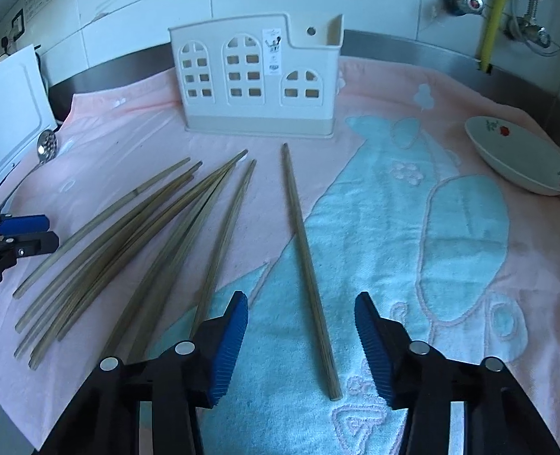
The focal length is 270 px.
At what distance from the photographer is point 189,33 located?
221 mm

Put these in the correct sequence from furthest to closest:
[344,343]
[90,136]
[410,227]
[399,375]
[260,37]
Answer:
[90,136]
[260,37]
[410,227]
[344,343]
[399,375]

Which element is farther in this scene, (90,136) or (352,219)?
(90,136)

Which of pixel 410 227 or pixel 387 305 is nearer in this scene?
pixel 387 305

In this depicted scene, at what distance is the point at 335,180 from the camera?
0.756 feet

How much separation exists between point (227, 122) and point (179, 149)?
65mm

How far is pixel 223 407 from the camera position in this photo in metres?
0.111

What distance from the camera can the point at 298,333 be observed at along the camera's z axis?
139 millimetres

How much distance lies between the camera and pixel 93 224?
0.683ft

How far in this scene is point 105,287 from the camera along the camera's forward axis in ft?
0.532

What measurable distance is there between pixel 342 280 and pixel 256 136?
20.4cm

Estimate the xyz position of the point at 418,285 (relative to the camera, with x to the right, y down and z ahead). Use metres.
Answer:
(0.088, 0.038, 0.152)

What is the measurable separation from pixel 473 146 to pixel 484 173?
2.28 inches

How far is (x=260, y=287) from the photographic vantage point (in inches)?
6.33

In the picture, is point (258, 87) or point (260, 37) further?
point (258, 87)

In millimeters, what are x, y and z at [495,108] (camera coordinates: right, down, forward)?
(335, -191, 283)

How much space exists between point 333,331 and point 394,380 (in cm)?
7.6

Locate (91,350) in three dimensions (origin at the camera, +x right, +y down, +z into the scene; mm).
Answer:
(-125, 79, 128)

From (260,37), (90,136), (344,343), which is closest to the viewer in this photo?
(344,343)

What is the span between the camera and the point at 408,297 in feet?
0.482

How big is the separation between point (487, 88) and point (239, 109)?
393mm

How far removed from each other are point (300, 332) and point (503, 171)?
280 mm

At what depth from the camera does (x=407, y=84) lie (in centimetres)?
32.7
